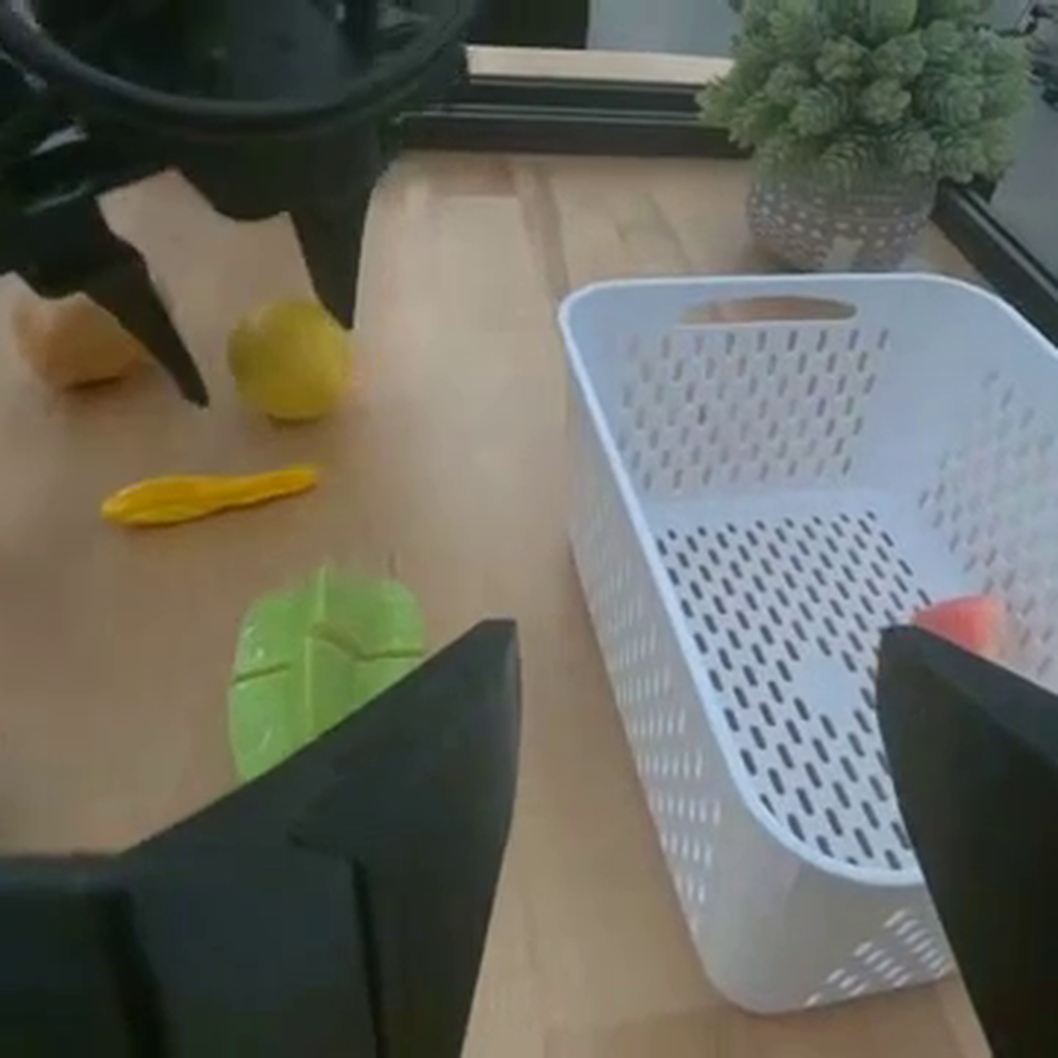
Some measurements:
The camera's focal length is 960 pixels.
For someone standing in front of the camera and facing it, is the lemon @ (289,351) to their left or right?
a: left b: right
b: right
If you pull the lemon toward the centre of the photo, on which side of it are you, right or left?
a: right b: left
a: right
